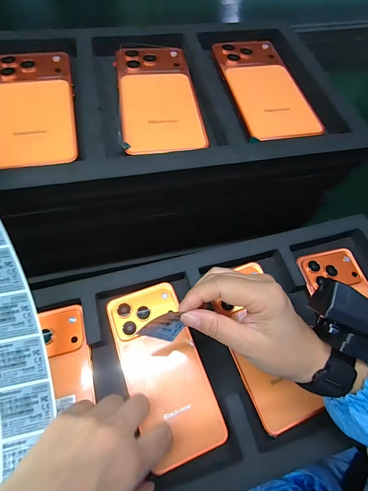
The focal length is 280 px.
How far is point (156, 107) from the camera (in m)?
0.273
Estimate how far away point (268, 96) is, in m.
0.291
